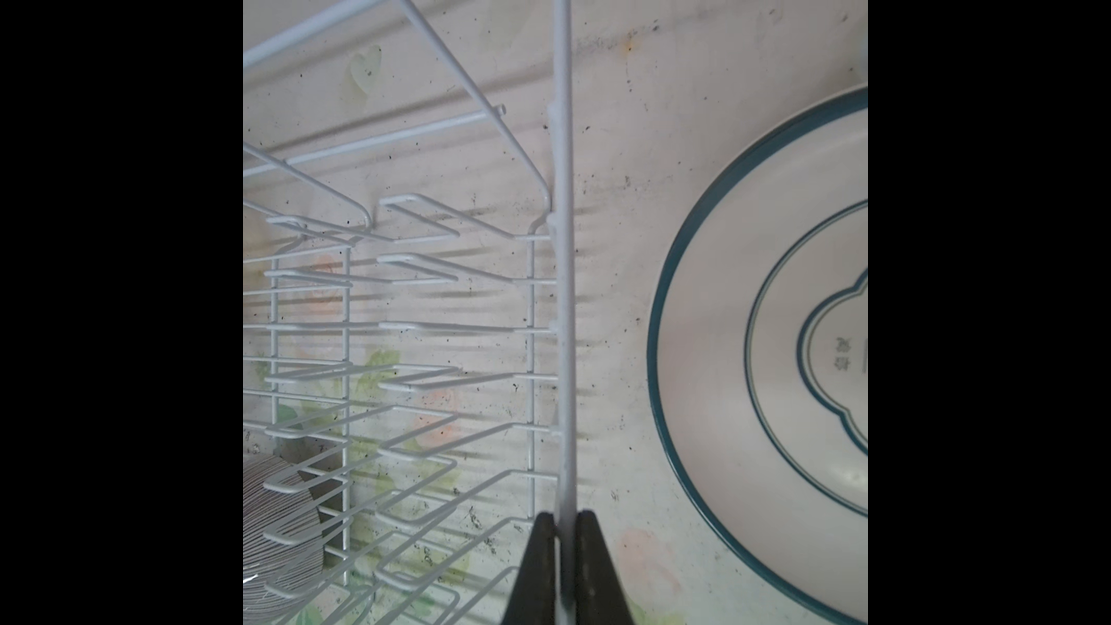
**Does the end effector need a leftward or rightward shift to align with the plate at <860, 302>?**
Right

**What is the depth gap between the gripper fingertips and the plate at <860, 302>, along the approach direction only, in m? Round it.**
0.06 m

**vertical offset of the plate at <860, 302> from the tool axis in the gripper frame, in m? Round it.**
Up: 0.04 m

